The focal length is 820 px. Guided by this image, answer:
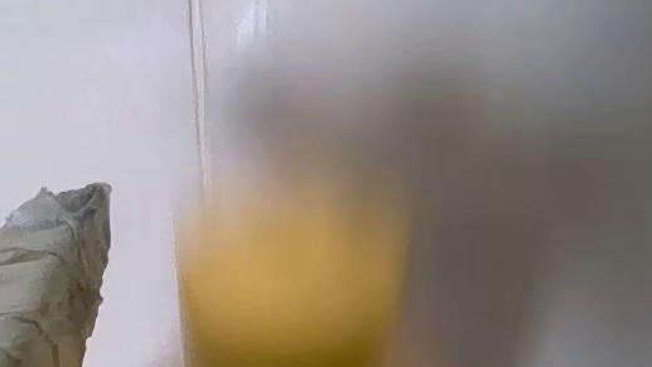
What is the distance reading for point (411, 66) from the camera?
198 mm

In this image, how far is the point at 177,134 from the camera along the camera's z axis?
0.693 feet

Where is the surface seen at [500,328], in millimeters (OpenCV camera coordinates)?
(51, 43, 237)

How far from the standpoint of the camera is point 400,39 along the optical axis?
195mm

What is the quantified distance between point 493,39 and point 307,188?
6.1 centimetres

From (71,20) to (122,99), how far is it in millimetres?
22

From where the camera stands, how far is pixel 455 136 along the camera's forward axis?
208mm

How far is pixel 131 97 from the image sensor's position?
20.6 centimetres

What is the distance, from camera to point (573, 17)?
0.190 meters

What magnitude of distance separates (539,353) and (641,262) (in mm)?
41

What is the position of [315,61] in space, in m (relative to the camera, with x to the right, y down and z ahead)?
(-0.002, -0.029, 0.199)

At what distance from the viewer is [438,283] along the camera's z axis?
0.230m

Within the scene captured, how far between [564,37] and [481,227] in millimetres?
55

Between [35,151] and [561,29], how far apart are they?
13.5 cm

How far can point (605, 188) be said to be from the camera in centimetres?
21.2

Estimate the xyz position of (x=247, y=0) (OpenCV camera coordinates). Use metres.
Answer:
(-0.018, -0.041, 0.192)

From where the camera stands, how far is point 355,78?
0.201 metres
